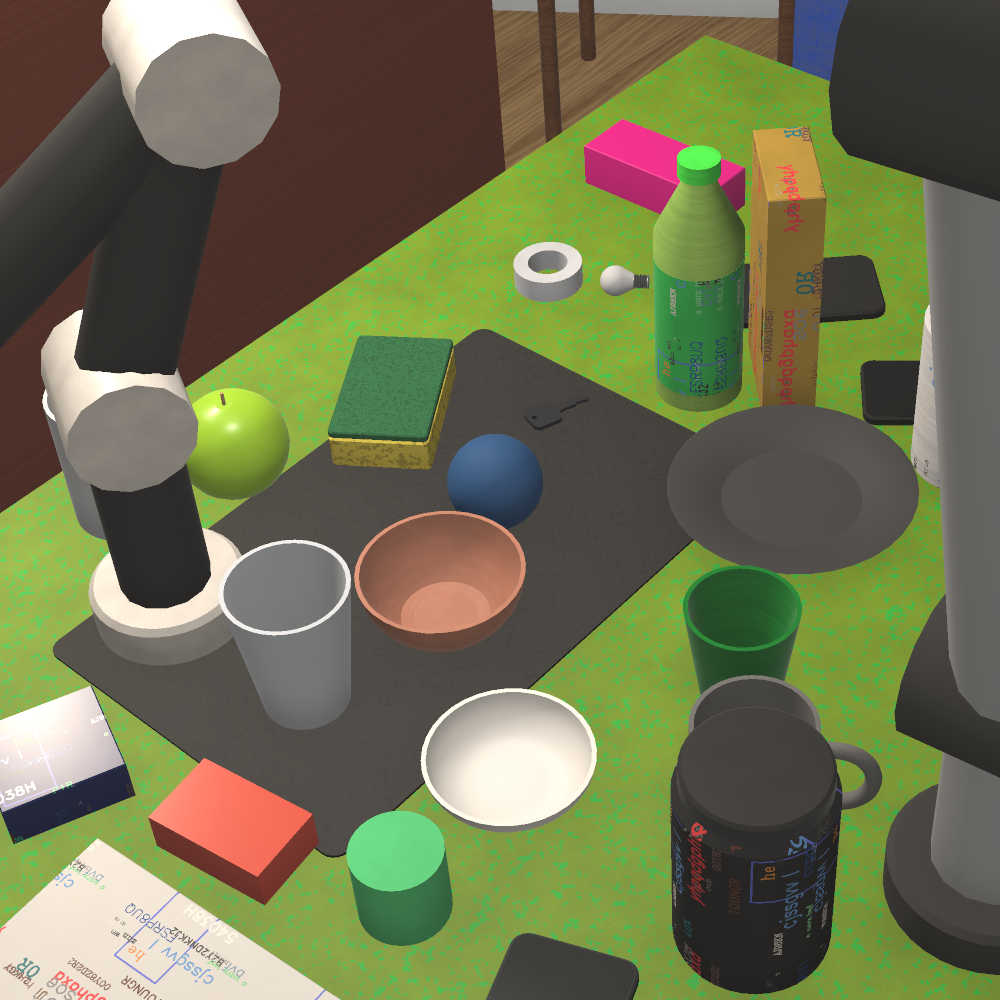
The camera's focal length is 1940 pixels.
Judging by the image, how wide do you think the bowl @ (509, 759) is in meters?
Approximately 0.11 m
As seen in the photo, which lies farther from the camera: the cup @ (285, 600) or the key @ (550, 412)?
The key
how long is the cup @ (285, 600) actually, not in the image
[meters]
Approximately 0.12 m
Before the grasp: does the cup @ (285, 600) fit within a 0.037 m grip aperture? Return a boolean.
False
